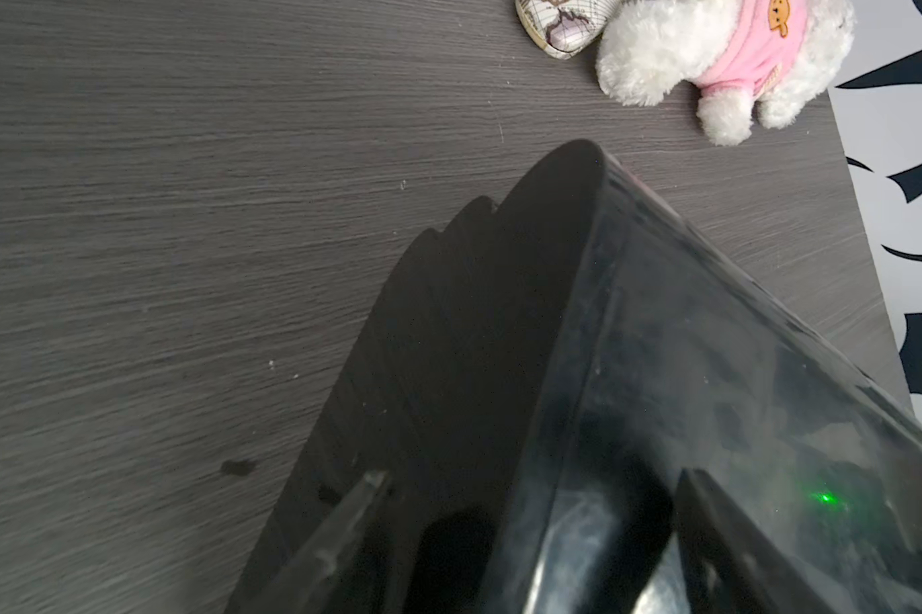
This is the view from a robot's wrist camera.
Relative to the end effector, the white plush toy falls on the right.
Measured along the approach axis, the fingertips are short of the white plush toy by 363 millimetres.
